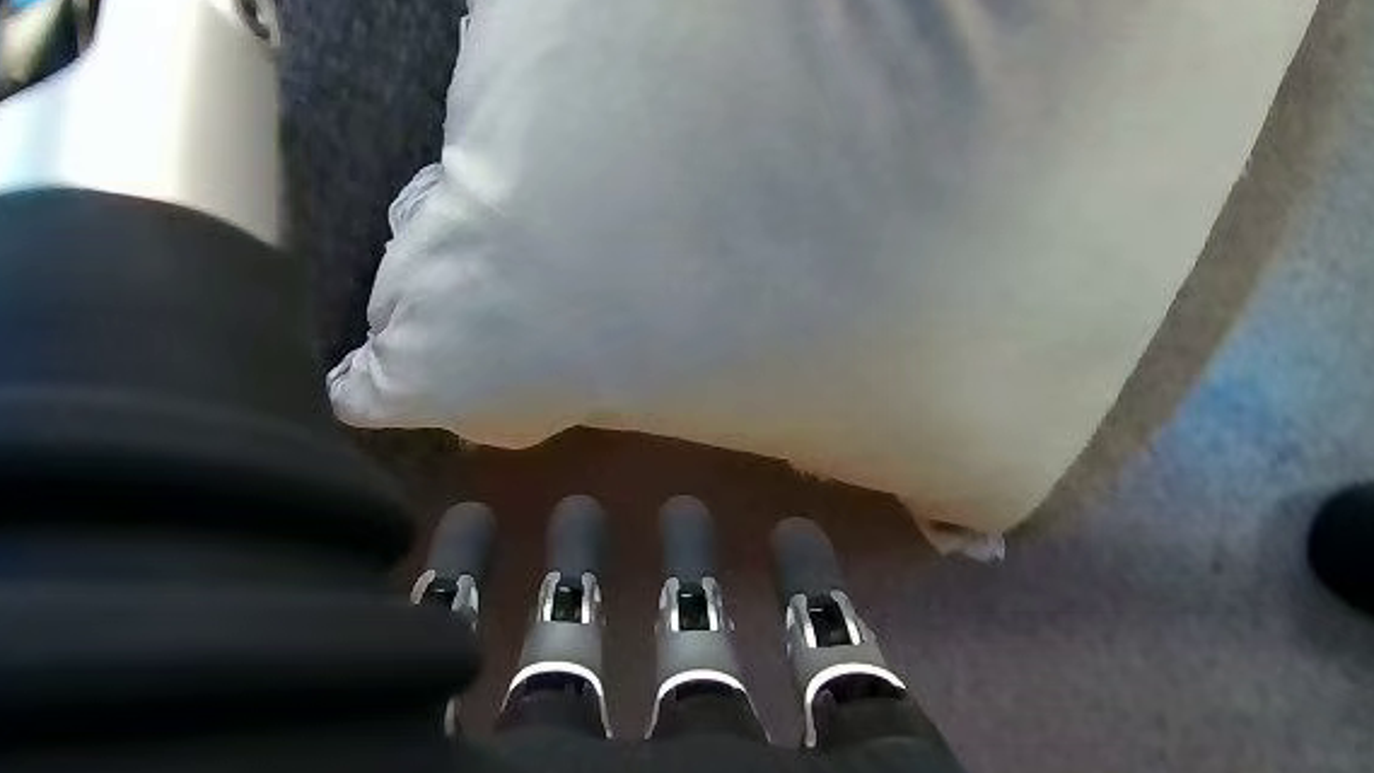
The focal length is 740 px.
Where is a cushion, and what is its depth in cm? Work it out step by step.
Pixel: (904, 150)
Edges: (461, 47), (1221, 209)
Span in the image = √((1221 - 461)² + (209 - 47)²) = 777 px
Real span ≈ 31.2 cm
Depth = focal length · real span / span in the image = 740 · 31.2 / 777 = 29.7 cm
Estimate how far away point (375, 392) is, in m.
0.305
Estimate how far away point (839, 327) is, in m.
0.296
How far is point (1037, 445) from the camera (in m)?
0.338
